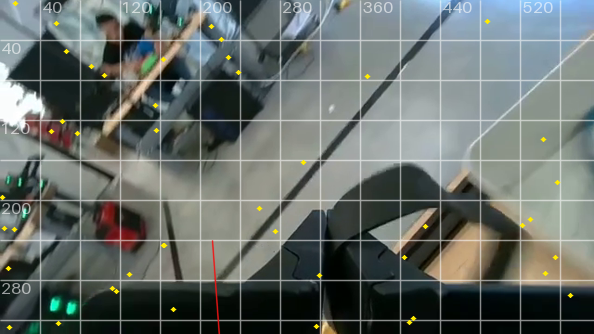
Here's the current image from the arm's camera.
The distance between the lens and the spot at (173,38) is 2.4 m.
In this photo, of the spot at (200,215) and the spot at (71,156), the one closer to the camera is the spot at (200,215).
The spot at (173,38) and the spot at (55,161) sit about 2.2 m from each other.
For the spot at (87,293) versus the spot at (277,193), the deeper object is the spot at (87,293).
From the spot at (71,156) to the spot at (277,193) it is 3.0 m.
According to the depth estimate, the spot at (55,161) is 3.4 m from the camera.
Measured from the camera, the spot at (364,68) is 2.0 m away.
